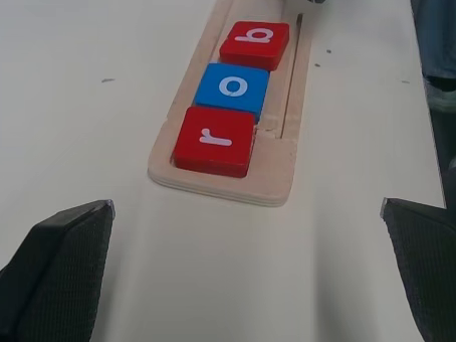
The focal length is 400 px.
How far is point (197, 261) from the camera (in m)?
0.153
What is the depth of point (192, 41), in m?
0.241
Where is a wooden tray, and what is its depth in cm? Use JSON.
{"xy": [242, 1], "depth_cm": 26.3}
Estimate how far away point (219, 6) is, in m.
0.262
